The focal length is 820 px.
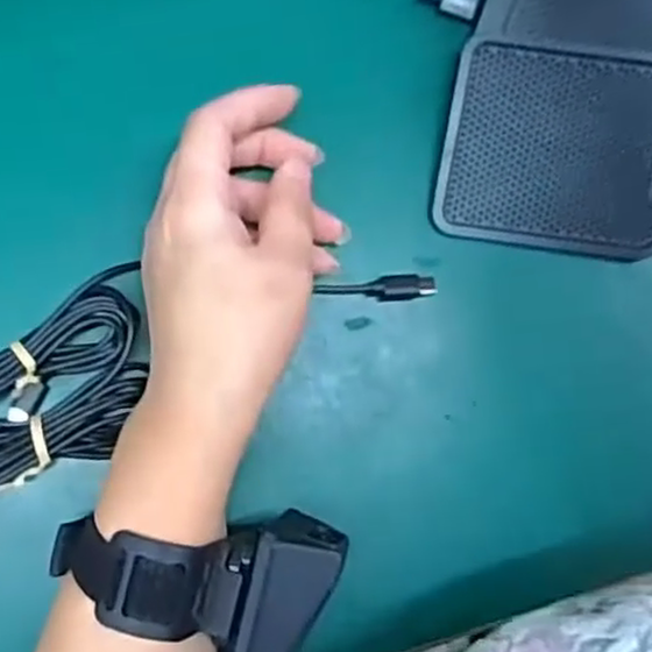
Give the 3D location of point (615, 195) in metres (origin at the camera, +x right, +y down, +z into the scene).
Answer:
(0.114, -0.051, 0.378)

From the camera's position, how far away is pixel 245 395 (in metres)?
0.280

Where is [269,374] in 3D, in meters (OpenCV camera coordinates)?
(-0.021, 0.017, 0.284)

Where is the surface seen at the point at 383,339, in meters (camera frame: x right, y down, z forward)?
(0.022, 0.007, 0.359)

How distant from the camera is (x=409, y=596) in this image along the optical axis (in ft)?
1.179

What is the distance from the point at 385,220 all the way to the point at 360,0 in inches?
3.82

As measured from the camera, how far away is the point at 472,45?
363mm

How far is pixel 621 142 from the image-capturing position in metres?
0.377

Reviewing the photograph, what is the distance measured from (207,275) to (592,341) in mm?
183

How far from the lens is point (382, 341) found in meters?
0.359

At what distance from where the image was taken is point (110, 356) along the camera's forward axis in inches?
12.73

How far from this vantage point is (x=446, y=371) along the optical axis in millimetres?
364

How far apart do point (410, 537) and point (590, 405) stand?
9.6cm

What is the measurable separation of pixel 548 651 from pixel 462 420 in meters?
0.127

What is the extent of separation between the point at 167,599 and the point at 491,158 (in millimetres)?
224

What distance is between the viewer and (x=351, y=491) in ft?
1.157

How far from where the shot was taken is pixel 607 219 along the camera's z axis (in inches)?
14.89
